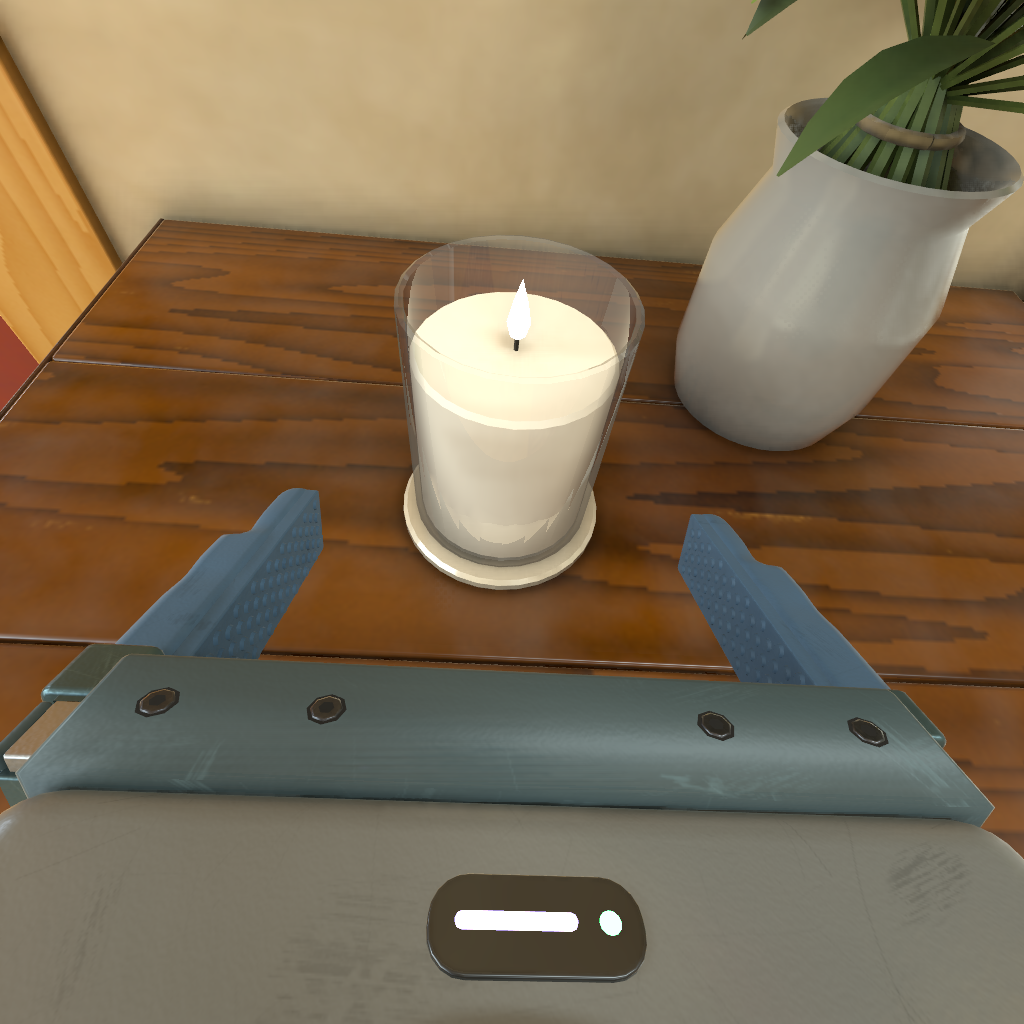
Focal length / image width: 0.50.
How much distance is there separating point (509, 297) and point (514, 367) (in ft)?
0.151

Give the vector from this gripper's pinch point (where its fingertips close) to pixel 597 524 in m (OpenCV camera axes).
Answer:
(0.049, 0.001, 0.128)

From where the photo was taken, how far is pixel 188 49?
355mm

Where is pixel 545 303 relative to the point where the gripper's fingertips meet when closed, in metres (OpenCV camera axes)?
(0.016, -0.095, 0.065)

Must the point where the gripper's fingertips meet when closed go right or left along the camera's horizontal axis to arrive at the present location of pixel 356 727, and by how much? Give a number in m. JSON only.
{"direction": "left", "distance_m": 0.017}

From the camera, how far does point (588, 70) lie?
36.1 centimetres

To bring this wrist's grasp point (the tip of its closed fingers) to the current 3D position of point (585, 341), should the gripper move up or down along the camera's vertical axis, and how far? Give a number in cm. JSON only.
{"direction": "up", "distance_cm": 7.5}

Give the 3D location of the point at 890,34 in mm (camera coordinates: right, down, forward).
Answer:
(243, -307, 343)

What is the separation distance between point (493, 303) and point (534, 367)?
0.043m

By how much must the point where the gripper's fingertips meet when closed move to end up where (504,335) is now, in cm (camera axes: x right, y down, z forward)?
(-0.1, -7.6, 5.0)

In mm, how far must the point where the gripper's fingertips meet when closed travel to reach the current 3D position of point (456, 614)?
103

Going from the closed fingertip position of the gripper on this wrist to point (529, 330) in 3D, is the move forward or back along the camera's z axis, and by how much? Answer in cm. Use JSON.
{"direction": "forward", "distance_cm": 5.3}

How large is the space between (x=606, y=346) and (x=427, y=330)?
0.236 ft

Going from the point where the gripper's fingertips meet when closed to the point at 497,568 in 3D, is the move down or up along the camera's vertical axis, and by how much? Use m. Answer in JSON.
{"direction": "down", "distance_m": 0.022}

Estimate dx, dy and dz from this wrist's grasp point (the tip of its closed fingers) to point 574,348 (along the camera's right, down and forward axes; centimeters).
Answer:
(2.7, -7.1, 4.9)

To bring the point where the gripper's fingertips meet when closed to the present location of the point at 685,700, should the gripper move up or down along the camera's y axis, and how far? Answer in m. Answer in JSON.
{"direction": "down", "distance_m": 0.020}

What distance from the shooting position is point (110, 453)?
294 millimetres

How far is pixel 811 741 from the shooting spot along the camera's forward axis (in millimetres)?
69

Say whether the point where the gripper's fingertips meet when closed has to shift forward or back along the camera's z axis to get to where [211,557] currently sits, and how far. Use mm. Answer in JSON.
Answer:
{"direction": "back", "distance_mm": 45}

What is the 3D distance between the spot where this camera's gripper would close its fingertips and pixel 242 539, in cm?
7.2
